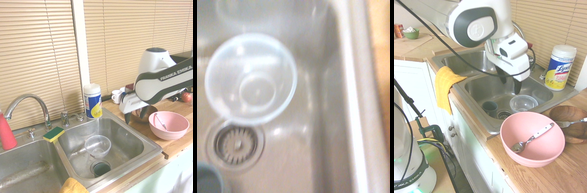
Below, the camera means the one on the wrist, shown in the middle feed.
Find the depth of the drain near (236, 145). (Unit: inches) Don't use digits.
Eighteen inches
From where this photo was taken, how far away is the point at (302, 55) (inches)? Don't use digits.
Eighteen inches
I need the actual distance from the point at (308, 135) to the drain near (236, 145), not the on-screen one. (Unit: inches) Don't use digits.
Five inches
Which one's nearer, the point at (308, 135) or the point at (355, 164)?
The point at (355, 164)
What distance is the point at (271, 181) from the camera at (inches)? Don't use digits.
Seventeen inches
